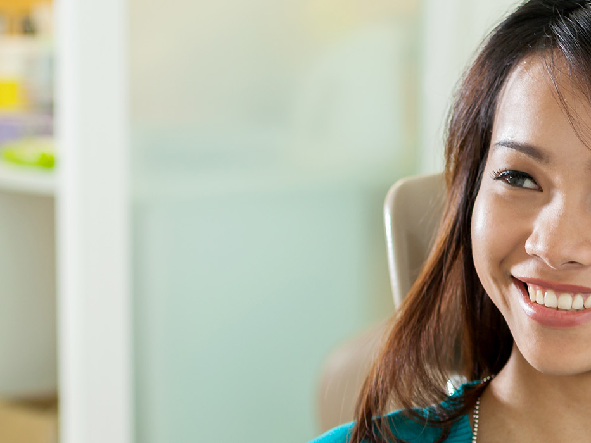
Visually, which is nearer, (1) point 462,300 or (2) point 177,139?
(1) point 462,300

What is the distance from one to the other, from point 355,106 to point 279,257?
0.39 m

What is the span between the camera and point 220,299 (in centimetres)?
209

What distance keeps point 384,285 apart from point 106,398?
81 centimetres

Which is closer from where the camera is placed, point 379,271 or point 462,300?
point 462,300

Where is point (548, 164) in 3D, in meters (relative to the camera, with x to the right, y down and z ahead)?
(0.19, -0.04, 0.79)

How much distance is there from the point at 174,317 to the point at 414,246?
954 millimetres

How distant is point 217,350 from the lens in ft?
6.88

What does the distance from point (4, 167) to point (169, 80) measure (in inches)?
20.9

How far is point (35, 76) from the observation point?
265 cm

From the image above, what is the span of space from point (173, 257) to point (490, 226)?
122cm

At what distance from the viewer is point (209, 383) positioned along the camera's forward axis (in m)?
2.09

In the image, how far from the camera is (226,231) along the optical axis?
6.83 ft

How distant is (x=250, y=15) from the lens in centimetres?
205

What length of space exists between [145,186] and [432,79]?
32.6 inches

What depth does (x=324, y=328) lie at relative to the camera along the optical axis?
2353 millimetres

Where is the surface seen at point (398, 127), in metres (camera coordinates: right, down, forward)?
(0.24, -0.22, 2.46)

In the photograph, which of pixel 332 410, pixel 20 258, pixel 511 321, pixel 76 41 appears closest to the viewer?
pixel 511 321

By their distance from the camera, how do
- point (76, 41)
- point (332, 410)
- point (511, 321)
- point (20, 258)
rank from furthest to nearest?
point (20, 258) → point (76, 41) → point (332, 410) → point (511, 321)

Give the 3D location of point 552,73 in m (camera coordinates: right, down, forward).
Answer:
(0.20, -0.11, 0.81)

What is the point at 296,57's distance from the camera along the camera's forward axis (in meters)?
2.17

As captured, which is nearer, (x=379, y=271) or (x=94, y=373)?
(x=94, y=373)

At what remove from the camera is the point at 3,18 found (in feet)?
9.72
